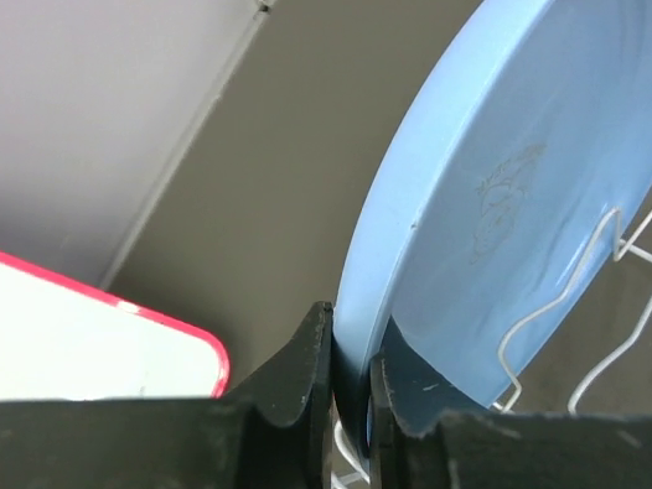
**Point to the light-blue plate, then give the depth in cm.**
x=527, y=166, 18.0 cm

